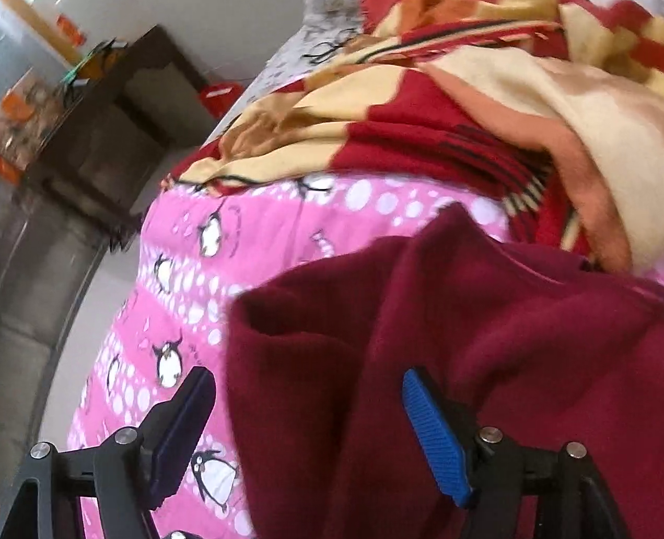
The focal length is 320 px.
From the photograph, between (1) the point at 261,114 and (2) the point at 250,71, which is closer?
(1) the point at 261,114

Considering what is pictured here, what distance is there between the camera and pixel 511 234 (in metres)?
0.159

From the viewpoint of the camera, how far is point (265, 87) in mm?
570

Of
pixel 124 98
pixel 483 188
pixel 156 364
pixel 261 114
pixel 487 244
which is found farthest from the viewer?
pixel 124 98

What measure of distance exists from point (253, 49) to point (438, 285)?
1414 millimetres

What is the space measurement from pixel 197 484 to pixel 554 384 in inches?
10.42

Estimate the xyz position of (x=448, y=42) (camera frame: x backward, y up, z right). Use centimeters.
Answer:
(-22.4, 20.7, 10.9)

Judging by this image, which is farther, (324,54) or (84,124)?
(84,124)

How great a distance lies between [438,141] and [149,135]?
241.1 cm

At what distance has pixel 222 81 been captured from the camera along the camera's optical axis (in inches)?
53.39

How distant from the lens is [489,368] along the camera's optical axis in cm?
11.5

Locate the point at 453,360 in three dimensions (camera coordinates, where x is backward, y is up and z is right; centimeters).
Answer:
(-12.2, -3.7, 5.1)

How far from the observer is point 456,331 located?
12.5 centimetres

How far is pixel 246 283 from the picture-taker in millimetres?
233

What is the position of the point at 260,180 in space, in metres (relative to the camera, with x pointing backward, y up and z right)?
(-0.253, 0.074, -0.058)

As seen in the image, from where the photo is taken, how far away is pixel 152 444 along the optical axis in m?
0.060

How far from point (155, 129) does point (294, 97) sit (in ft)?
6.852

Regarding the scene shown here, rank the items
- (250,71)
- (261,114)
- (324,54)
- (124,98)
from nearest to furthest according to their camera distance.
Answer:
(261,114), (324,54), (250,71), (124,98)

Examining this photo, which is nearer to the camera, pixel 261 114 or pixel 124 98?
pixel 261 114

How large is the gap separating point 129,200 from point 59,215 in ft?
1.791

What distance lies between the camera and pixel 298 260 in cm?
21.3

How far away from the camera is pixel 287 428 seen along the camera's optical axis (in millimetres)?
103

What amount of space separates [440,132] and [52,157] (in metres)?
1.432
